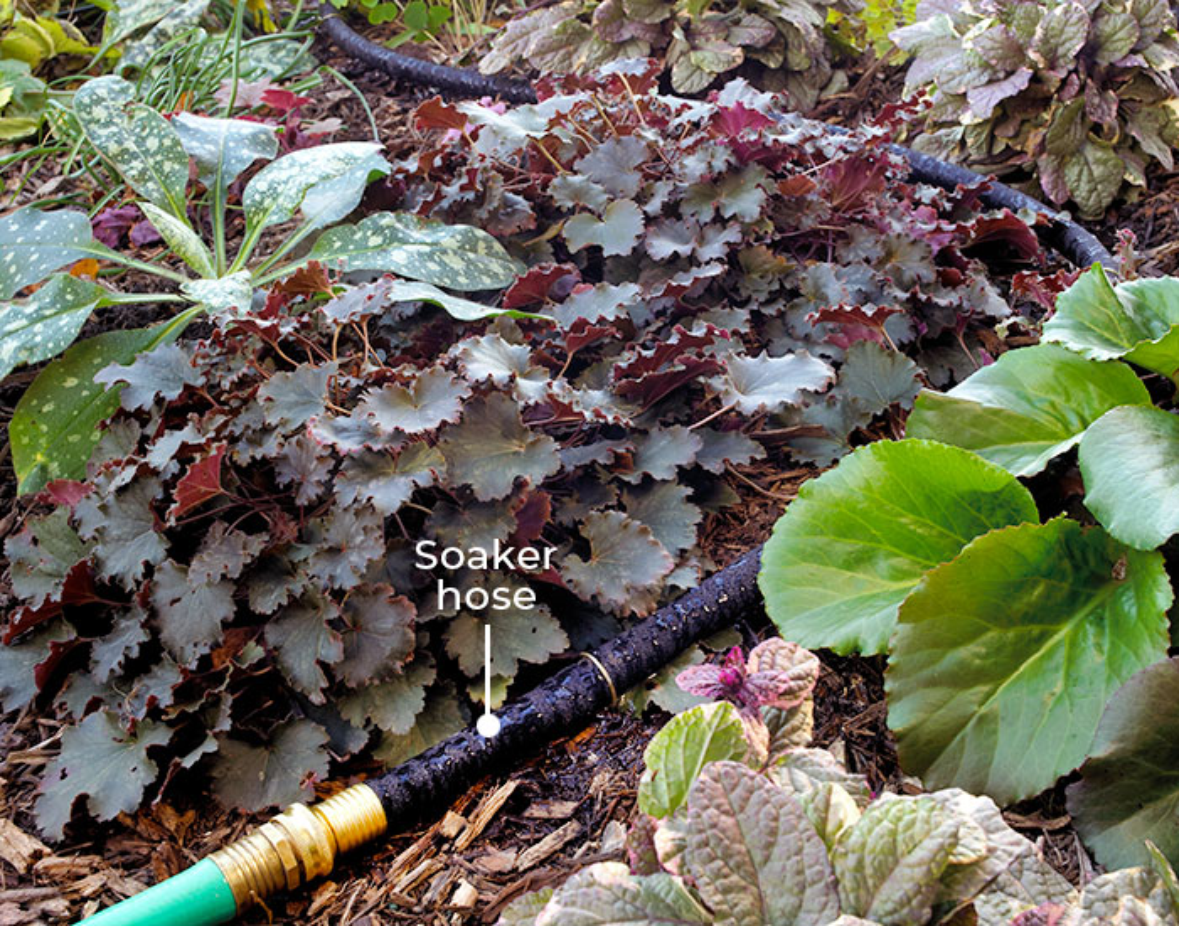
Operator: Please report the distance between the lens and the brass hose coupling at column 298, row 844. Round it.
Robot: 61 cm.
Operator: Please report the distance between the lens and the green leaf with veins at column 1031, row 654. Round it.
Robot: 62 cm.
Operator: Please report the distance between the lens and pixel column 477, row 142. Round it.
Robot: 89 cm.
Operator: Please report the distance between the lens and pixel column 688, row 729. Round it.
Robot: 53 cm.
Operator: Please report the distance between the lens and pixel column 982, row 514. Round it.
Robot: 65 cm.
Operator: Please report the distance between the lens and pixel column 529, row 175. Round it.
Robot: 88 cm.
